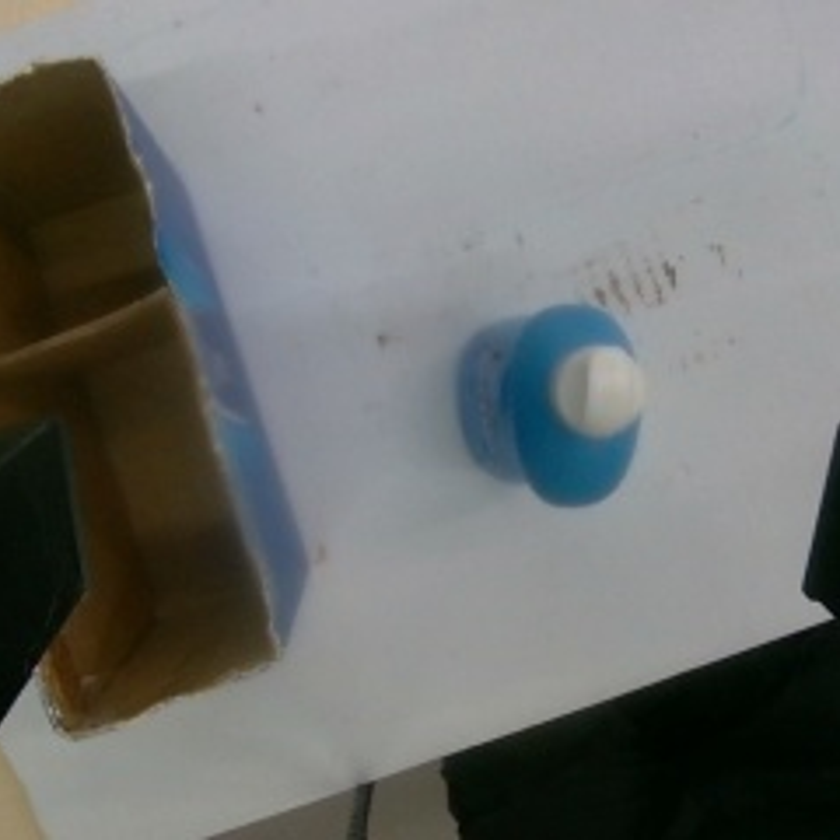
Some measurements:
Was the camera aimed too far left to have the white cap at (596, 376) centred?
Yes
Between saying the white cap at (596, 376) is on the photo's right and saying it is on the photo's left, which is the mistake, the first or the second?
The second
